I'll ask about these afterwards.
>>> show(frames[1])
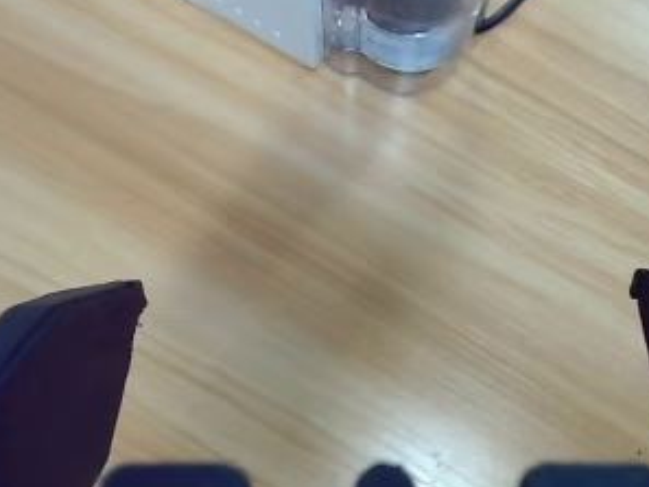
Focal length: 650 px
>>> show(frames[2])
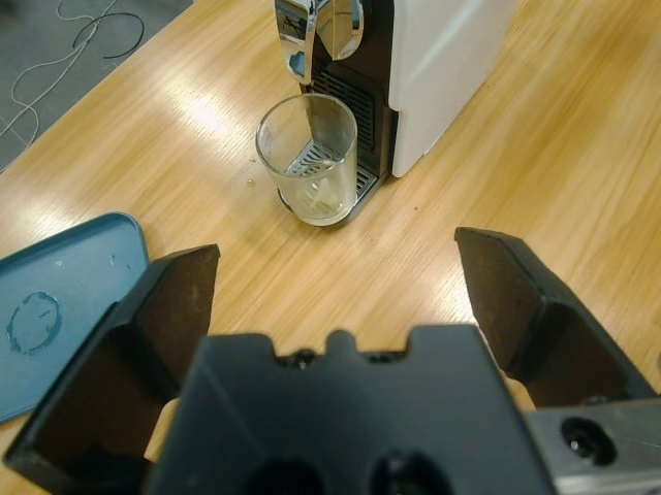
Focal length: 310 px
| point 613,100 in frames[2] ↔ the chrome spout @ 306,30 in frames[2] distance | 36.1 centimetres |
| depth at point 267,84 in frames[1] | 37.8 centimetres |
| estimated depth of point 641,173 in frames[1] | 36.0 centimetres |
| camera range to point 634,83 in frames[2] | 33.0 centimetres |
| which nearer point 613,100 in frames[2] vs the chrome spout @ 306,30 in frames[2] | The chrome spout @ 306,30 in frames[2] |
